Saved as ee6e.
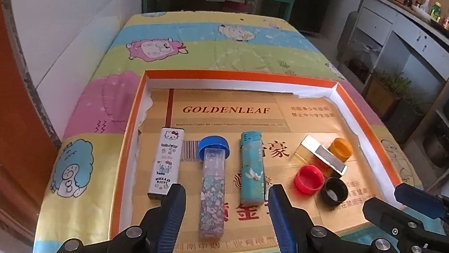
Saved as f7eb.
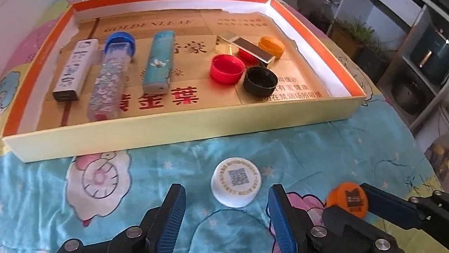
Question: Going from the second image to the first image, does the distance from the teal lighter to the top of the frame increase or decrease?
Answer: Increase.

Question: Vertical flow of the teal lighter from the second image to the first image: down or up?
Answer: Down.

